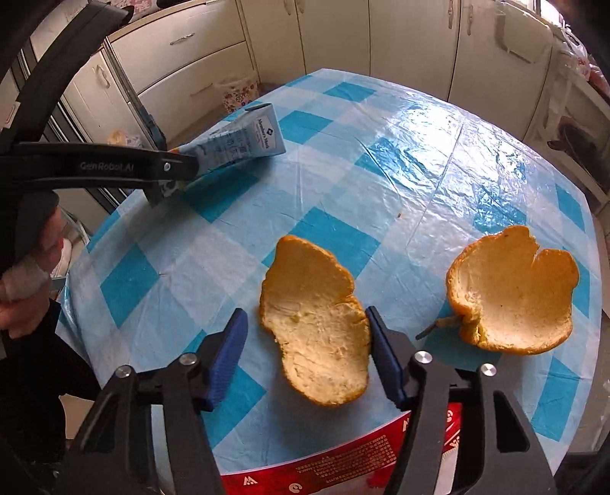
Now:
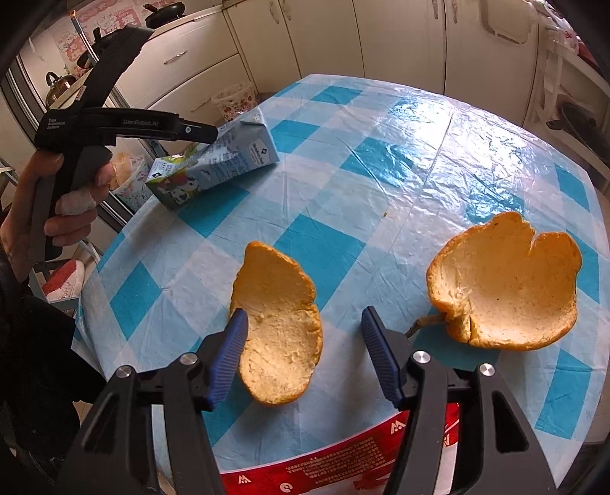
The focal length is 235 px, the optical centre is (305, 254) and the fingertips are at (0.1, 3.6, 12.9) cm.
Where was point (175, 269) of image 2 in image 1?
[175, 254]
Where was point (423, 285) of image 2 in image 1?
[436, 288]
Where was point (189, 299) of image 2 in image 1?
[190, 287]
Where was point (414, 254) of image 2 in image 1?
[426, 256]
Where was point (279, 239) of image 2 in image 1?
[292, 230]
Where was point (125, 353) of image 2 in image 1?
[115, 341]
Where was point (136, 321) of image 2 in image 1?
[129, 308]
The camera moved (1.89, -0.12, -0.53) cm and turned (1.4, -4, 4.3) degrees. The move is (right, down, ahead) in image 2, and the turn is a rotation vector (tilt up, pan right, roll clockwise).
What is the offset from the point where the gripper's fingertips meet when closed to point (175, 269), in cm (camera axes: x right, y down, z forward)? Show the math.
Same point in image 1: (175, 254)
Lens distortion: too large to triangulate
Depth by eye ≈ 16.7 cm
Right of the camera ≈ -10.3 cm
Down from the camera ≈ 1.1 cm
Offset = (right, down, depth) - fingertips = (-10.3, 1.1, 16.7) - (0.1, 3.6, 12.9) = (-10.4, -2.5, 3.8) cm
Between the fingers? no
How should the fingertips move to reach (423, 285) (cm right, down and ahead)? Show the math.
Same point in image 1: (436, 288)
Lens distortion: too large to triangulate
Depth by eye ≈ 12.4 cm
Right of the camera ≈ 6.9 cm
Down from the camera ≈ 1.8 cm
Offset = (right, down, depth) - fingertips = (6.9, 1.8, 12.4) - (0.1, 3.6, 12.9) = (6.8, -1.8, -0.5) cm
Between the fingers? no
